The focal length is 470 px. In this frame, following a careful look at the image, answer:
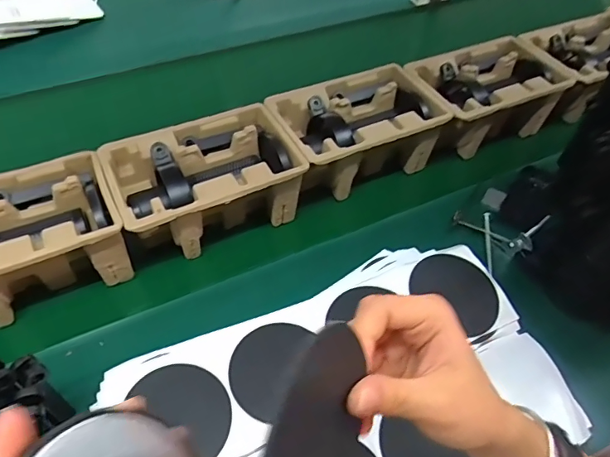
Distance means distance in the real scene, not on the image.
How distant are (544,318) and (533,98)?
326 millimetres

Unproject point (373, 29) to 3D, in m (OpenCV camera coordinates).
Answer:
(0.160, -0.467, 1.096)

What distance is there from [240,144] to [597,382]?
1.832 ft

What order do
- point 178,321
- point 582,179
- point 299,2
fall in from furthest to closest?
1. point 299,2
2. point 178,321
3. point 582,179

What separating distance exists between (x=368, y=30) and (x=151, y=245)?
77.9cm

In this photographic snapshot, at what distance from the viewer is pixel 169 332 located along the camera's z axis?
54.6cm

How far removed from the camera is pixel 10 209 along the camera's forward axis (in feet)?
1.717

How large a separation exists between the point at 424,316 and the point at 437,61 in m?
0.571

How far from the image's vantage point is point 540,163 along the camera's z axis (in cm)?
66.0

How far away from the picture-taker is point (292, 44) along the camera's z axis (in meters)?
1.100

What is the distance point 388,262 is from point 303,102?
249 millimetres

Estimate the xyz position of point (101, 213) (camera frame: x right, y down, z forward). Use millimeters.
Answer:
(-224, -17, 511)

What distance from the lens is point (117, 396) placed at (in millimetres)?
406

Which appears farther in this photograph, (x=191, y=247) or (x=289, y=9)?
(x=289, y=9)

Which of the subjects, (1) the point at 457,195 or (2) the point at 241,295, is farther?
(1) the point at 457,195

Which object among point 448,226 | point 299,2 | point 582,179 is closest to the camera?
point 582,179

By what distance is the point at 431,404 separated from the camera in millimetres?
236

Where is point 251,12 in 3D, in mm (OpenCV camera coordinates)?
(-121, -489, 1051)

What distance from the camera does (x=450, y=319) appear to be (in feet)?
0.848

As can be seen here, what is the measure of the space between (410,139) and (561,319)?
30.2 cm

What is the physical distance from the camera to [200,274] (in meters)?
0.646

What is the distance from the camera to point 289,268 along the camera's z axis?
0.574m

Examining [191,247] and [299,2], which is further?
[299,2]
